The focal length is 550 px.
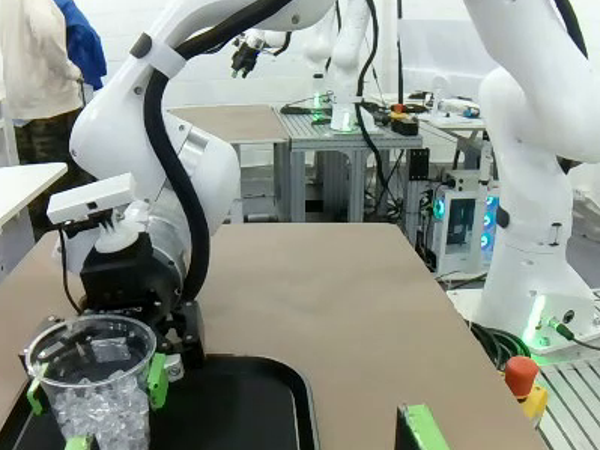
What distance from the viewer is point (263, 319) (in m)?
0.601

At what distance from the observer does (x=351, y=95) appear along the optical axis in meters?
2.293

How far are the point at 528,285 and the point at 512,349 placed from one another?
0.093 meters

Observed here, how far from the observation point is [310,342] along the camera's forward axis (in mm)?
561

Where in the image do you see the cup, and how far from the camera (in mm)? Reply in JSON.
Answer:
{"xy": [106, 416], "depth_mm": 342}

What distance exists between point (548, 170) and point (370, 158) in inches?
70.27

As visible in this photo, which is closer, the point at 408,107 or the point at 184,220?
the point at 184,220

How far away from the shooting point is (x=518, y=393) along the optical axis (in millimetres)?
556

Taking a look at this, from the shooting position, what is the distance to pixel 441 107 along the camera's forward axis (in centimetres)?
238.1

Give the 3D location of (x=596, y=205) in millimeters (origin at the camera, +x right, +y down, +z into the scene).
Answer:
(1806, -140, 2988)

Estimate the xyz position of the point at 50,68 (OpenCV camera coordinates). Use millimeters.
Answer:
(-943, -617, 1887)

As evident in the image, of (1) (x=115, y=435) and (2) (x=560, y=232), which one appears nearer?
(1) (x=115, y=435)

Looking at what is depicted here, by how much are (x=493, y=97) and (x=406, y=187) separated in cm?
164.8

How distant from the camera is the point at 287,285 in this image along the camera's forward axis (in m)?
0.682

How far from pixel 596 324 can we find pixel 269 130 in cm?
177.6

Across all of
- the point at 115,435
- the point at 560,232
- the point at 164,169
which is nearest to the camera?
the point at 115,435

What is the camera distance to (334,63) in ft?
7.569

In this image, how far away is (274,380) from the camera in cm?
49.4
